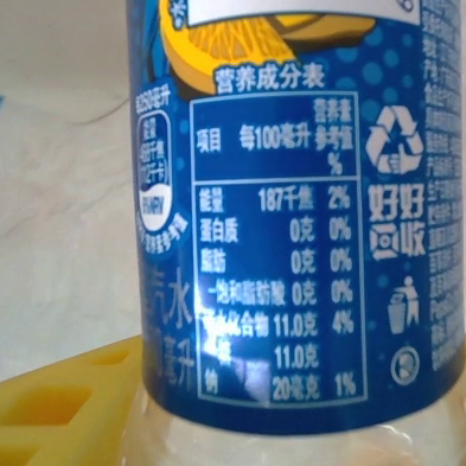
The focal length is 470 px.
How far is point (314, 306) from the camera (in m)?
0.062
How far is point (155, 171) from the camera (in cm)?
6.9
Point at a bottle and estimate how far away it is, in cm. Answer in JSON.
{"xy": [295, 20], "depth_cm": 6.2}
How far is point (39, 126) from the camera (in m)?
0.532
